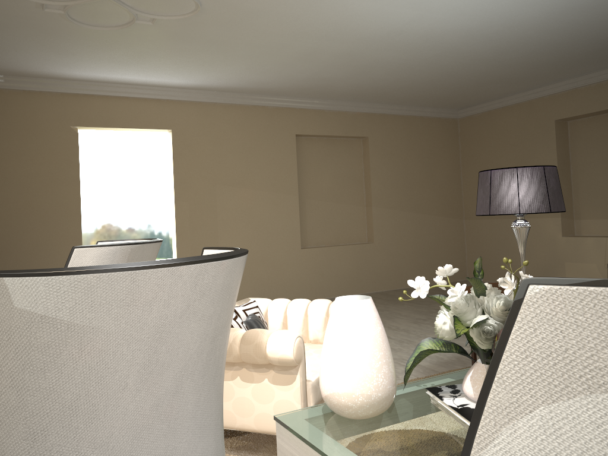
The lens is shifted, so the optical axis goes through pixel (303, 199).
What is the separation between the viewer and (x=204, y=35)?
12.9ft

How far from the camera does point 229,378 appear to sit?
206 cm

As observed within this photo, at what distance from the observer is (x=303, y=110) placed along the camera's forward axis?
20.3 ft

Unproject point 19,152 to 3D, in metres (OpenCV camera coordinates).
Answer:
(-2.58, -0.43, 4.77)

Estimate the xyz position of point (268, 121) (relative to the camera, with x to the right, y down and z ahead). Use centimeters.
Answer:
(-40, -89, 596)

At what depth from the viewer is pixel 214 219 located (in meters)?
5.61

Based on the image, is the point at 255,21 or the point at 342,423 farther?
the point at 342,423

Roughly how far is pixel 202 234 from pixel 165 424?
500 centimetres

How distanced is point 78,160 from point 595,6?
4.51 m

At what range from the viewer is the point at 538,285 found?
297 mm

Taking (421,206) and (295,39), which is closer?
(295,39)

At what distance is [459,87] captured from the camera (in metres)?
5.99

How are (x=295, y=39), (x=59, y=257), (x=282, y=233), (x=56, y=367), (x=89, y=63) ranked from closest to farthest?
(x=56, y=367)
(x=295, y=39)
(x=89, y=63)
(x=59, y=257)
(x=282, y=233)

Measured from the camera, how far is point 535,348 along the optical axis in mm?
296

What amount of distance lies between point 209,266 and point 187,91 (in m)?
5.17

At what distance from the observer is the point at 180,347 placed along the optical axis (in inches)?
24.3

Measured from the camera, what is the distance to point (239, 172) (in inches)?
227

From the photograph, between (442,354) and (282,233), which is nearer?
(442,354)

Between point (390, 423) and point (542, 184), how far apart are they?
13.2 ft

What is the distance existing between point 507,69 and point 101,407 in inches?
216

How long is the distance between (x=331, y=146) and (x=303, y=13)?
2991 mm

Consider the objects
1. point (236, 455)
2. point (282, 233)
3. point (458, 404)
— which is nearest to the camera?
point (458, 404)

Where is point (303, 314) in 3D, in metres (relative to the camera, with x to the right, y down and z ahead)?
(0.00, 0.58, 2.65)
